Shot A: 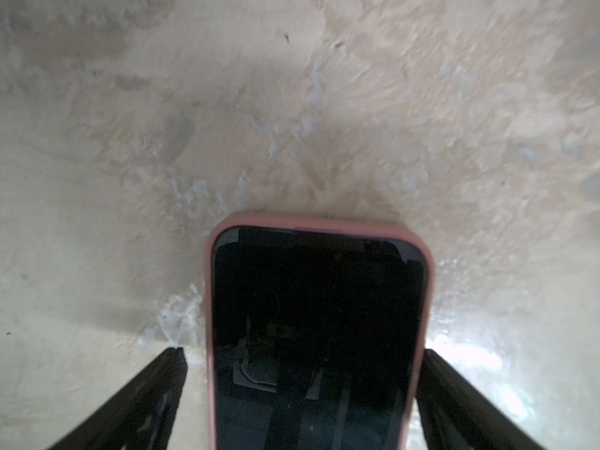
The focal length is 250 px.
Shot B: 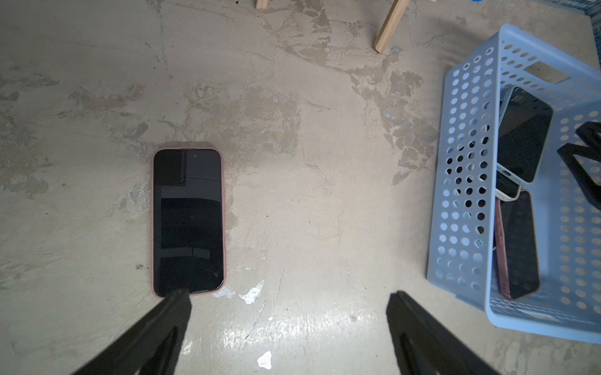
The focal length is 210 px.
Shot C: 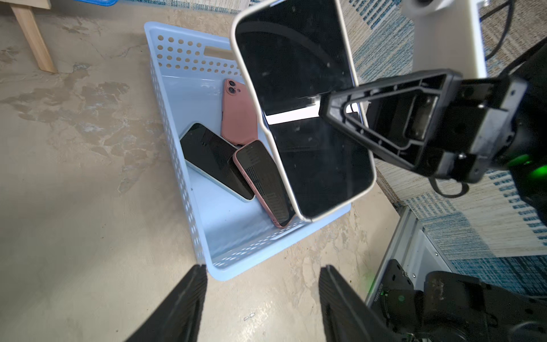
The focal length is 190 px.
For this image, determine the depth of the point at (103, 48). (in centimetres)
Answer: 31.0 centimetres
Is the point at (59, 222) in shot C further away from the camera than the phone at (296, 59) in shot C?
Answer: Yes
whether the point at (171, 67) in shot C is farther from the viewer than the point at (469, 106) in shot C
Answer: Yes
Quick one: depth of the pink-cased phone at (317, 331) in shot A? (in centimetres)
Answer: 8.4 centimetres
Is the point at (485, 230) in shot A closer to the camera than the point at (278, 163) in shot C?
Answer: Yes
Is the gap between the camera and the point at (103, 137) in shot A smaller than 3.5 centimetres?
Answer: No
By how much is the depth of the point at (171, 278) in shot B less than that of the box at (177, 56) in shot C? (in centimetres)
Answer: 9.4 centimetres
